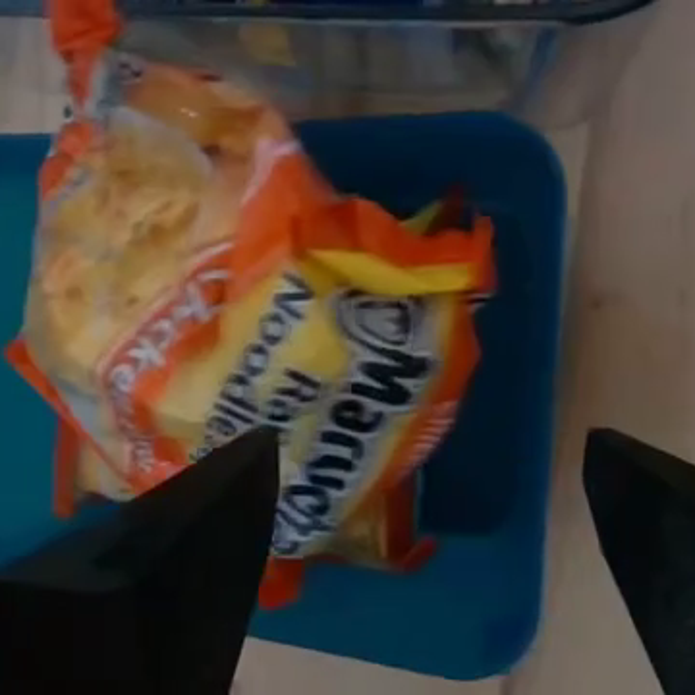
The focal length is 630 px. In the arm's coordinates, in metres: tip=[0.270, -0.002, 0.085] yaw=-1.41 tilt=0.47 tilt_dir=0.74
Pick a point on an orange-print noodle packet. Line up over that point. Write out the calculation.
Orange-print noodle packet: pixel (238, 331)
Where the gripper would land: (498, 425)
Error right in the picture ≈ -0.040 m
Error up in the picture ≈ 0.024 m
Picture right, in the arm's axes = (cos(yaw), sin(yaw)) = (cos(-1.41), sin(-1.41)) = (0.160, -0.987)
Picture up, in the arm's axes = (-sin(yaw), cos(yaw)) = (0.987, 0.160)
Move = error right · picture right + error up · picture up = -0.040 · (0.160, -0.987) + 0.024 · (0.987, 0.160) = (0.017, 0.043) m
New position = tip + move = (0.270, -0.002) + (0.017, 0.043) = (0.287, 0.041) m
Length of the move = √(0.017² + 0.043²) = 0.046 m
Lined up to begin with (within 0.02 m)? 0.046 ≥ 0.02, so no
